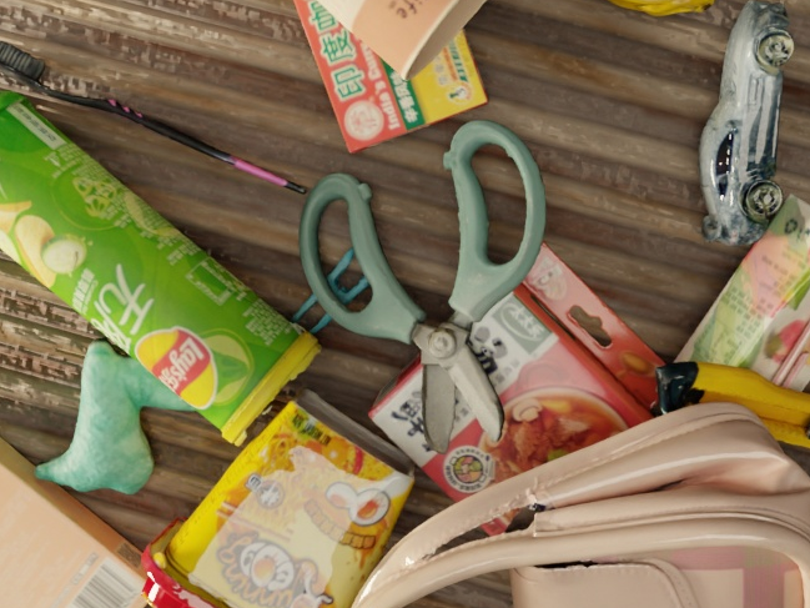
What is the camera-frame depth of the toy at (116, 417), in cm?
64.3
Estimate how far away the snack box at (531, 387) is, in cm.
60.6
